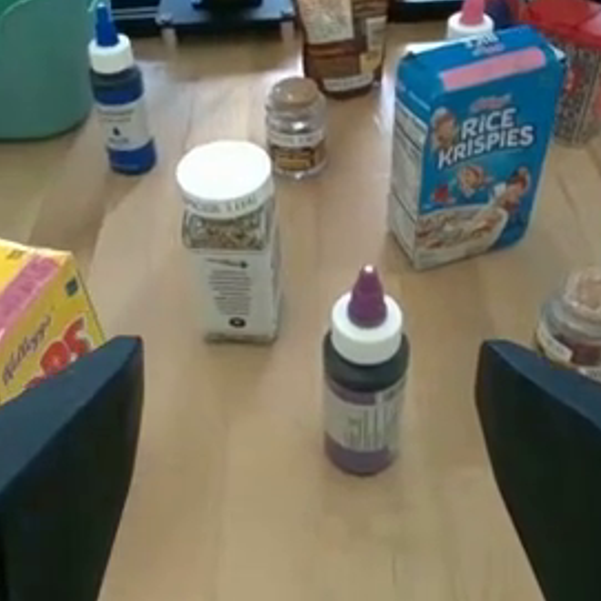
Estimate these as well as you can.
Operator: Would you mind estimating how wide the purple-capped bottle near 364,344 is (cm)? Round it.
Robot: Something like 3 centimeters.
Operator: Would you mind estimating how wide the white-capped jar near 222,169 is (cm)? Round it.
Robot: Something like 5 centimeters.
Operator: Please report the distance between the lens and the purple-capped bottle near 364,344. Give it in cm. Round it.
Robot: It's about 28 centimeters away.
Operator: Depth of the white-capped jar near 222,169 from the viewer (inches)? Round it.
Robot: Depth: 13 inches.
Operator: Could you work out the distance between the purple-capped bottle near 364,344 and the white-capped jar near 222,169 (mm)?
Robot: They're about 112 millimeters apart.
